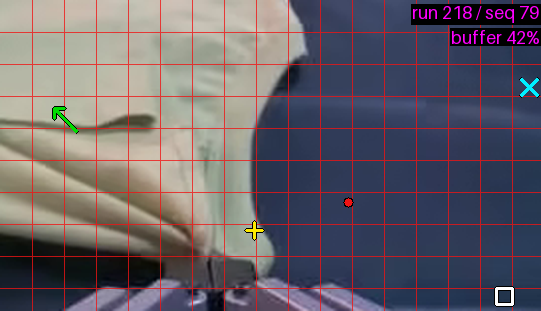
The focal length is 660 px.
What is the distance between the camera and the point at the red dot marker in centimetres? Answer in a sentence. The depth is 27.9cm.
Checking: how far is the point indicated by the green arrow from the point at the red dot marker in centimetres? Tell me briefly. roughly 12.9cm
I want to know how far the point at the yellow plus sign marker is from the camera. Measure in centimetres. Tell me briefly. 26.6cm, roughly.
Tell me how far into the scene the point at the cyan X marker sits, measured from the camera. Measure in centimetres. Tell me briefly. Somewhere near 35.0cm.
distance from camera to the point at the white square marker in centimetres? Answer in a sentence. I'd estimate 25.6cm.
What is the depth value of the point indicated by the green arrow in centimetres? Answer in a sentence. The point indicated by the green arrow sits about 26.5cm away.
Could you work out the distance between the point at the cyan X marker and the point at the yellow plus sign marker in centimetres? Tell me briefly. About 17.3cm apart.
